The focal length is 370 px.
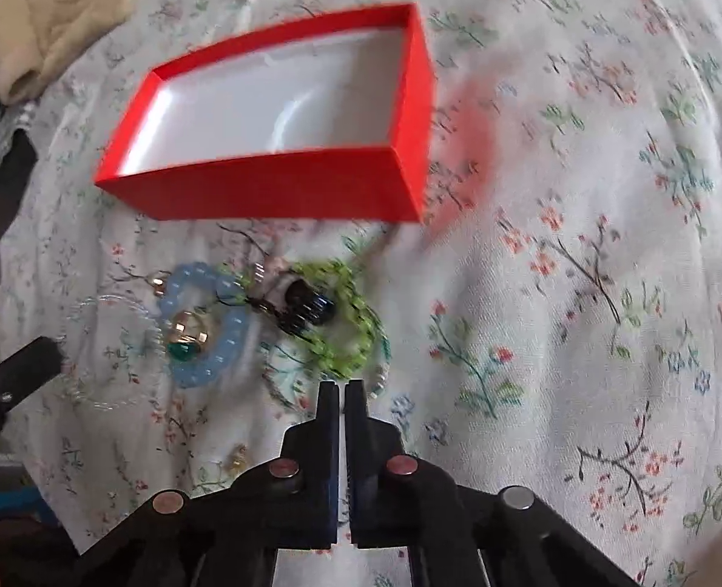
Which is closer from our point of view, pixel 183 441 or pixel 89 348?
pixel 183 441

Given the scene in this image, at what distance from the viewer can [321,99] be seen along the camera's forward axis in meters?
0.16

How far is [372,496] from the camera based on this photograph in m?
0.07

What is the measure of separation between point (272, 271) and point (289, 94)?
92mm

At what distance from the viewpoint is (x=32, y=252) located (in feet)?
1.01

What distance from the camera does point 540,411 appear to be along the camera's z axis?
0.13 m

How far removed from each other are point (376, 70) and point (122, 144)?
0.524 feet

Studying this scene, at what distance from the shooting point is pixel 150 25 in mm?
311

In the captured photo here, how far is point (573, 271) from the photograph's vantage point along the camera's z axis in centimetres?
13.9

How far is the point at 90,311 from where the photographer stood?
0.22 metres

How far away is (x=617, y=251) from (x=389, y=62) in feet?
0.43

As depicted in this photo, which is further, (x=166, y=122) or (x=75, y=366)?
(x=75, y=366)

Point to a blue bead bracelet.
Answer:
(206,366)

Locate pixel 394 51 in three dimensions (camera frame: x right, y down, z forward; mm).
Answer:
(17, -113, 148)

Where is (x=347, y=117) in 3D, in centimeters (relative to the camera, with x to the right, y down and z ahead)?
(-0.5, -7.8, 15.3)

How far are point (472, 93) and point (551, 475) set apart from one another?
0.618ft

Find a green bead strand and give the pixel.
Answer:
[352, 311]

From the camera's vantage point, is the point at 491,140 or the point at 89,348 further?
the point at 89,348

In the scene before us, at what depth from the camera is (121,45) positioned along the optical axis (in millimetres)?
331
